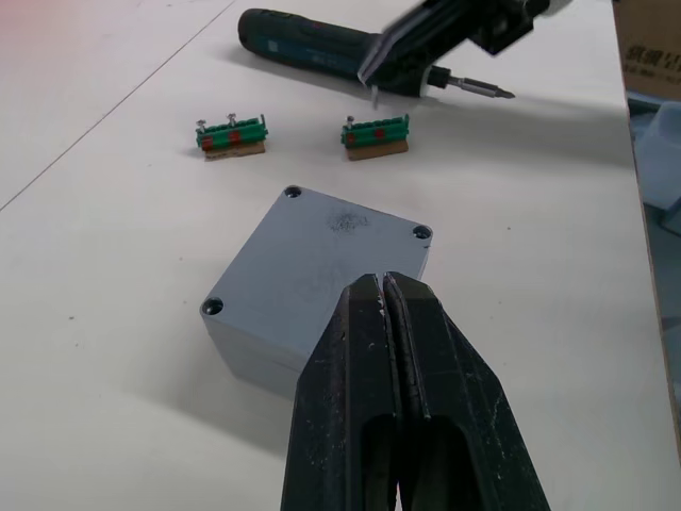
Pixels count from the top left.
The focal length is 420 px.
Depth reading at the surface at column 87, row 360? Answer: 203 millimeters
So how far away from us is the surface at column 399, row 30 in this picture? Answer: 247 millimeters
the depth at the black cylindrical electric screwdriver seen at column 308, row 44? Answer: 327 millimeters
